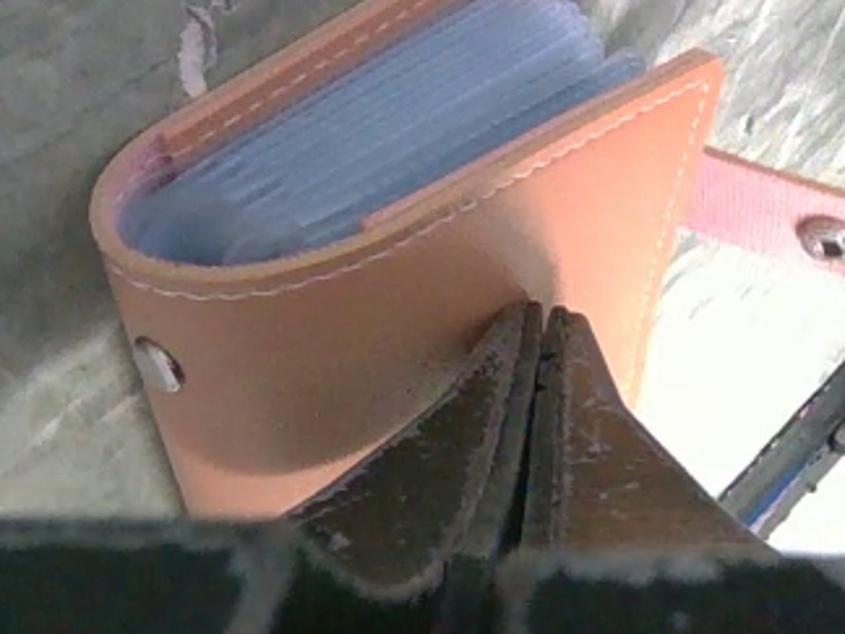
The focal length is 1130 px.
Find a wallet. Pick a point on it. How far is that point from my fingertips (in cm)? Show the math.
Where the fingertips would meet: at (545, 330), depth ≈ 14.9 cm
Wallet: at (298, 345), depth ≈ 11.8 cm
Ahead = object depth - fingertip depth = 11.8 - 14.9 = -3.1 cm
Right of the fingertips ≈ -2.5 cm
Down from the fingertips ≈ -0.2 cm
Total distance = √(ahead² + right² + down²) = √((-3.1)² + (-2.5)² + (-0.2)²) = 4.0 cm
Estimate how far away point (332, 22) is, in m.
0.128
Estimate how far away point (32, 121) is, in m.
0.106
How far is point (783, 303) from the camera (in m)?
0.347
